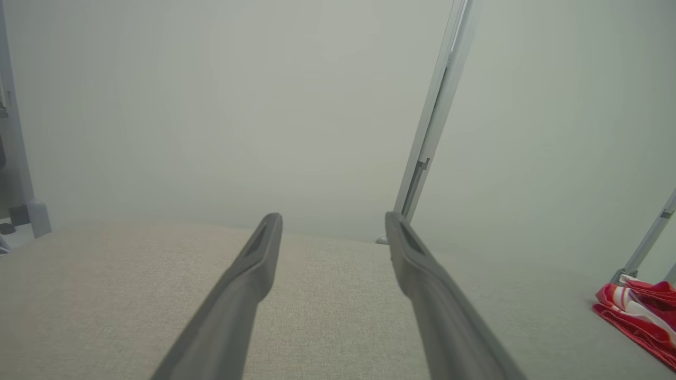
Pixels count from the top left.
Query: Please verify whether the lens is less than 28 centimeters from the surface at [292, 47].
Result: nope
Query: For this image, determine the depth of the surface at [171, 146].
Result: The surface at [171, 146] sits about 62.5 centimeters away.
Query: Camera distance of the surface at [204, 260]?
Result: Around 33.8 centimeters.
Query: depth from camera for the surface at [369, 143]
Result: Close to 69.3 centimeters.
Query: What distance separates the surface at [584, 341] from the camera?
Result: It's roughly 32.0 centimeters from the lens.
